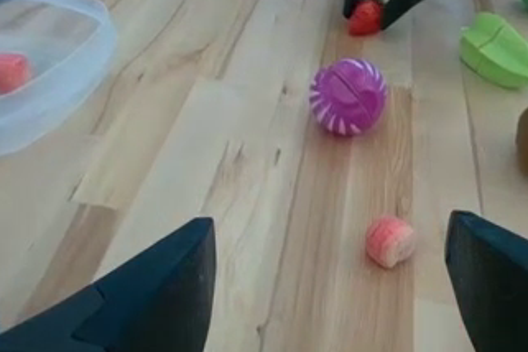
- In a NumPy image array indexed as img[row, col] with row 0 at the top, is the row index of the tupperware larger than that of the pink striped ball?
- No
- Which would survive longer if the image were gradually cropped from the left: the tupperware or the pink striped ball?
- The pink striped ball
- After rotating this photo by 180 degrees, is the pink striped ball to the right or left of the tupperware?
- Left
- A caption banner slides in from one edge of the photo. From which edge, top or bottom, must it come to cover the pink striped ball before the tupperware?
- Bottom
